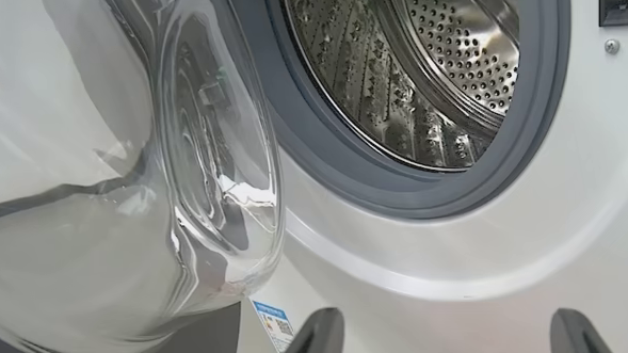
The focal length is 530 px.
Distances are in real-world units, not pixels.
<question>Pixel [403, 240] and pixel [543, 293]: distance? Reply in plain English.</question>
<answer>Approximately 15.5 cm.</answer>
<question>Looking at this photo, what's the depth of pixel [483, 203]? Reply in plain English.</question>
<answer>The depth is 42.5 cm.</answer>
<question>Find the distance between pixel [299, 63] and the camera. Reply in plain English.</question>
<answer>57.6 cm, roughly.</answer>
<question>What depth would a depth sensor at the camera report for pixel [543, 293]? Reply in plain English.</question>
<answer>39.2 cm.</answer>
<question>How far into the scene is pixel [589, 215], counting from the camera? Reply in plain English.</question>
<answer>Roughly 34.9 cm from the viewpoint.</answer>
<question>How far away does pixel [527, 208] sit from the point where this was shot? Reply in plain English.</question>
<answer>About 39.3 cm.</answer>
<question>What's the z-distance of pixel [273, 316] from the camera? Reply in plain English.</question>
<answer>I'd say 73.1 cm.</answer>
